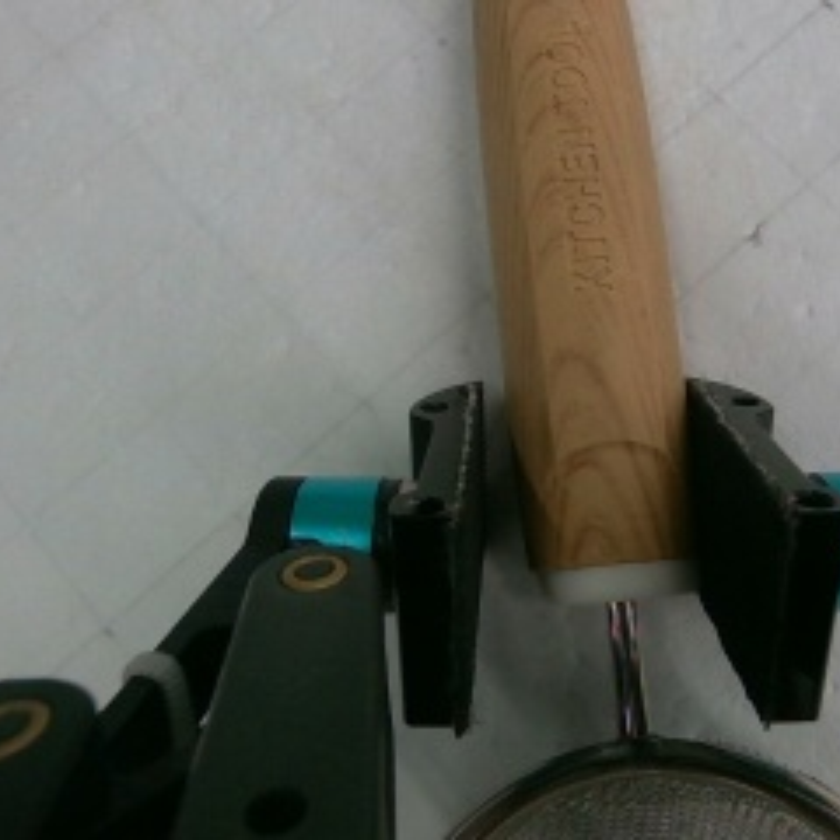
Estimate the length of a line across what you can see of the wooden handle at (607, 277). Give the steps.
Physical span ~ 2.0 cm
Edges: (500, 288), (667, 271)
Span in the image = sqrt((667 - 500)**2 + (288 - 271)**2) = 168 px
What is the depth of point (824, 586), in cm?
6.4
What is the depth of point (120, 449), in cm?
11.1
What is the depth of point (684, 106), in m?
0.115
